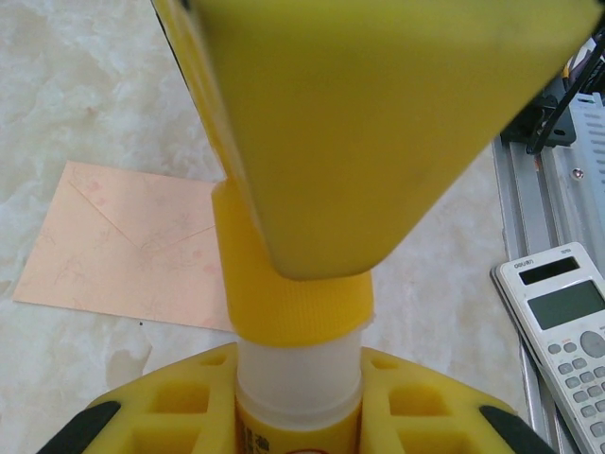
Which of the point at (x=504, y=367) and the point at (x=308, y=427) is at the front, depth-wise? The point at (x=308, y=427)
Estimate the distance that separates the point at (x=504, y=367) and the point at (x=562, y=207). In cm, please. A rough figure will do. 16 cm
How far is the point at (x=68, y=218) away from the point at (x=234, y=379)? In cm, please. A rough figure will do. 26 cm
